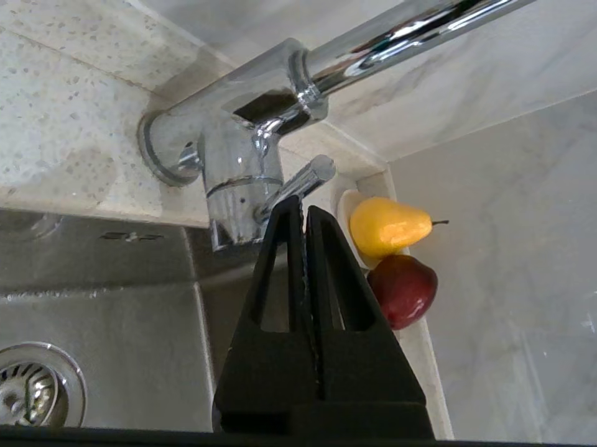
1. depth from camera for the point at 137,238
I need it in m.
0.294 meters from the camera.
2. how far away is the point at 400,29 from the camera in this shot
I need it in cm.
I'd estimate 19.8 centimeters.
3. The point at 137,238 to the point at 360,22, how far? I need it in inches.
Roughly 8.8 inches.
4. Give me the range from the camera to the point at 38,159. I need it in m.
The camera is 0.189 meters from the point at 38,159.
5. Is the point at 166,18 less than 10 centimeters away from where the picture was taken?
no
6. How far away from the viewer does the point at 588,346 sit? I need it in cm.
Its depth is about 47.5 centimeters.
